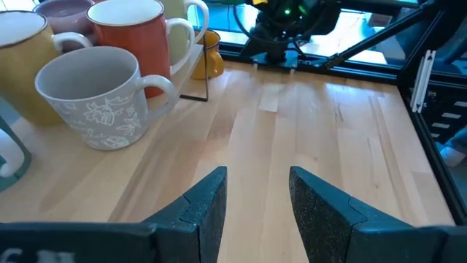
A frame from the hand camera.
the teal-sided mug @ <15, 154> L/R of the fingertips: Left
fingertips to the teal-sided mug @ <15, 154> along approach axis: 10.4cm
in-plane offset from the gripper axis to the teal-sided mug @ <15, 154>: 21.9cm left, 3.8cm down
